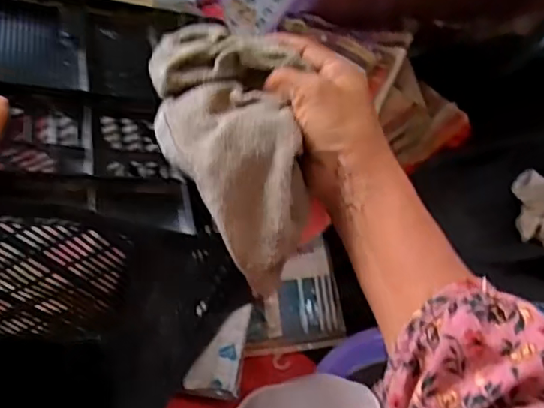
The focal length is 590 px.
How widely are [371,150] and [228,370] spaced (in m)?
0.566

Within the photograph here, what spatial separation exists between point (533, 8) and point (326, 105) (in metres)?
1.003

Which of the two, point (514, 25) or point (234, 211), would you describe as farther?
point (514, 25)

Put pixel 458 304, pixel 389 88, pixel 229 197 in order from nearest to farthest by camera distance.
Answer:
pixel 458 304
pixel 229 197
pixel 389 88

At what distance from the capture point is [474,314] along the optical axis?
299 millimetres

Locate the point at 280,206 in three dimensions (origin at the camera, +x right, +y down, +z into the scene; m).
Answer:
(0.005, 0.001, 0.342)

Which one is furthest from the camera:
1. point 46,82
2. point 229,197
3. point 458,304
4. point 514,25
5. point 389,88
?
point 514,25

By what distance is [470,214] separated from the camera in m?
0.816

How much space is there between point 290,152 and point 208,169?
0.049m

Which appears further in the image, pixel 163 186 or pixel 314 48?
pixel 314 48

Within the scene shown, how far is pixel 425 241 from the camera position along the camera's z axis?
332mm

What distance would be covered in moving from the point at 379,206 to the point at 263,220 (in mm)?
67

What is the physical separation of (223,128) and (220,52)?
0.187 feet

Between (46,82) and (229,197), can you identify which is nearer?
(229,197)

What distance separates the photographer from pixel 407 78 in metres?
1.074

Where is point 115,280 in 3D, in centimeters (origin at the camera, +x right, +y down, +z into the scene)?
(-20.3, 10.0, 76.2)

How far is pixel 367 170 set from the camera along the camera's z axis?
351 millimetres

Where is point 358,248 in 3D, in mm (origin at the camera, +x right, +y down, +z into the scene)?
(51, 26, 355)

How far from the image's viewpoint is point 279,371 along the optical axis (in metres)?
0.872

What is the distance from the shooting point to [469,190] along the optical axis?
0.837 meters

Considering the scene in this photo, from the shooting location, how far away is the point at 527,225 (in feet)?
2.622

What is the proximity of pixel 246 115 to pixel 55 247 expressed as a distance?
442 mm

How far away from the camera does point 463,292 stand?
31.0 centimetres
